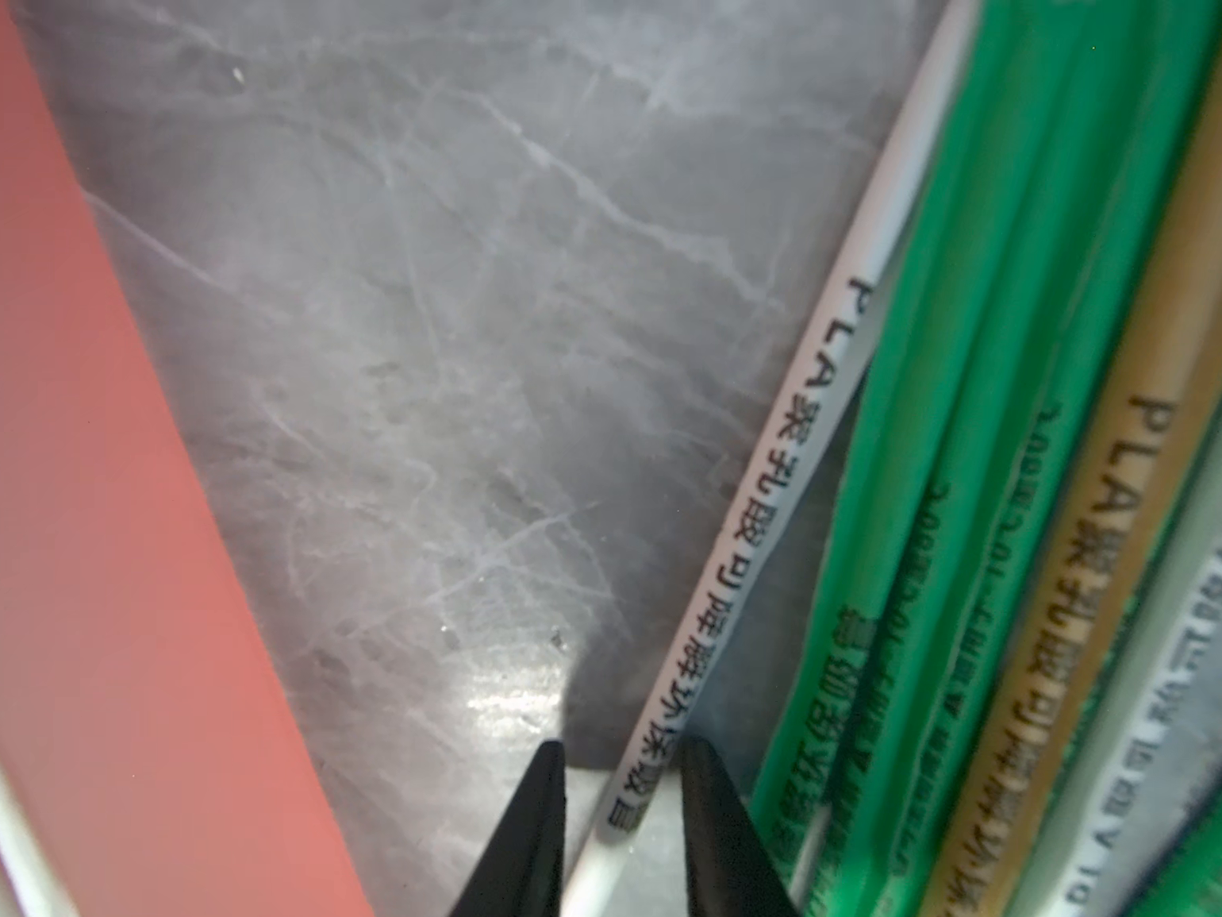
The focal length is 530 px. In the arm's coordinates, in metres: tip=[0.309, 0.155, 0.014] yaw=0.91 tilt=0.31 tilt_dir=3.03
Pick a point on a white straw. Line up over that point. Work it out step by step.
White straw: pixel (751, 510)
Spot straight below the gripper: (627, 771)
Gap right in the picture ≈ 0.020 m
Gap up in the picture ≈ 0.046 m
Picture right, in the arm's axes = (cos(yaw), sin(yaw)) = (cos(0.91), sin(0.91)) = (0.614, 0.790)
Picture up, in the arm's axes = (-sin(yaw), cos(yaw)) = (-0.790, 0.614)
Move = gap right × picture right + gap up × picture up = 0.020 × (0.614, 0.790) + 0.046 × (-0.790, 0.614) = (-0.024, 0.044) m
Target = tip + move = (0.309, 0.155) + (-0.024, 0.044) = (0.285, 0.199) m
Length of the move = √((-0.024)² + 0.044²) = 0.050 m
Lined up before the move (within 0.02 m)? 0.050 ≥ 0.02, so no
